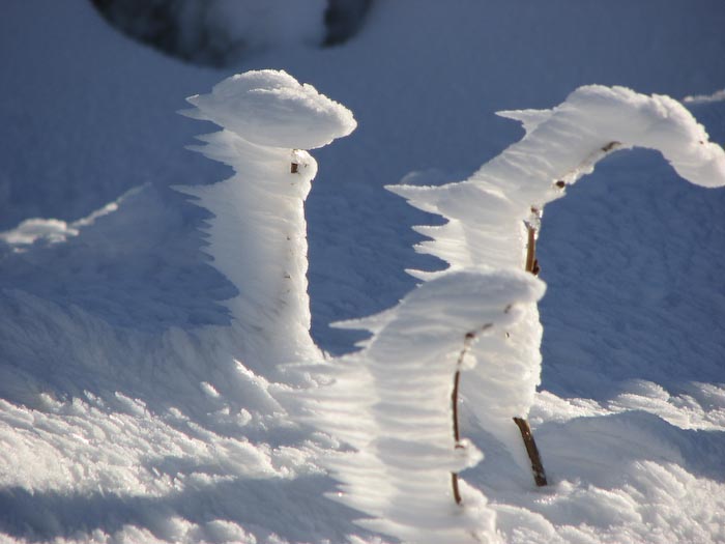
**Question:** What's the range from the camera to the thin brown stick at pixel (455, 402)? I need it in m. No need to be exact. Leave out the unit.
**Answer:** 0.78

